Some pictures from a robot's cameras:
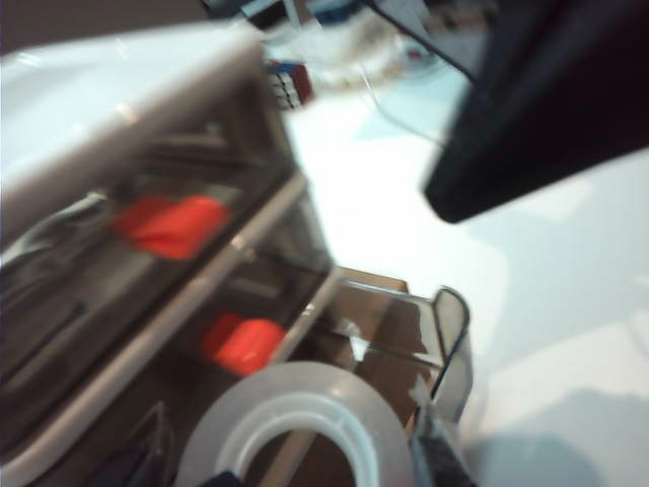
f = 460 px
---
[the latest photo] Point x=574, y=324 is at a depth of 0.307 m.
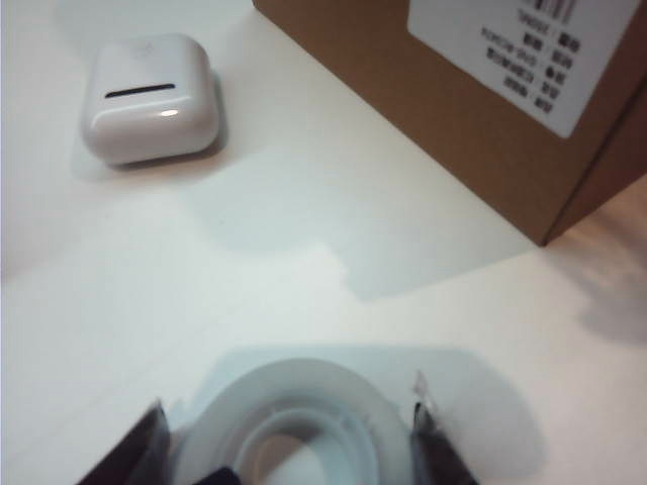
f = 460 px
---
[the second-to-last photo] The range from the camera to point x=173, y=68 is 0.134 m.
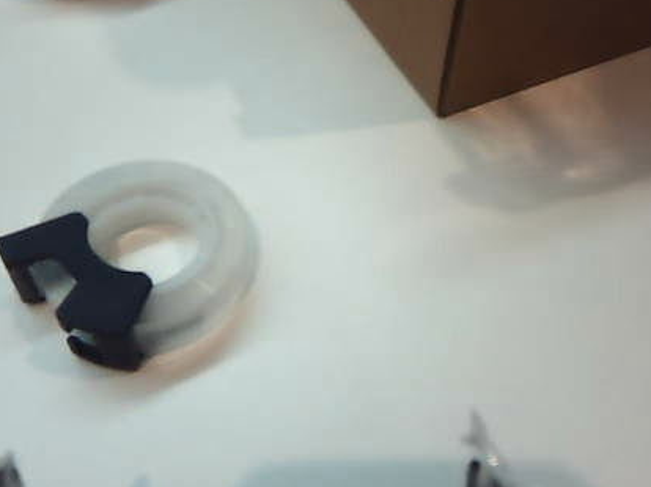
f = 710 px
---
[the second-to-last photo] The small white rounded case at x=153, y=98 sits 0.142 m from the camera.
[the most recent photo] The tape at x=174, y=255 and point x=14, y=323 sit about 0.040 m from each other.
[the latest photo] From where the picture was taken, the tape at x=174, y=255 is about 0.180 m away.
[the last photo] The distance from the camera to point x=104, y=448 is 0.153 m.
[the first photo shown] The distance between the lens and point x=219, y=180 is 0.152 m.
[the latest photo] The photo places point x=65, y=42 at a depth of 0.226 m.
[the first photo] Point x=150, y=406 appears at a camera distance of 0.143 m.
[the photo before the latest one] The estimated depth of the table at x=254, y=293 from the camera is 0.130 m.
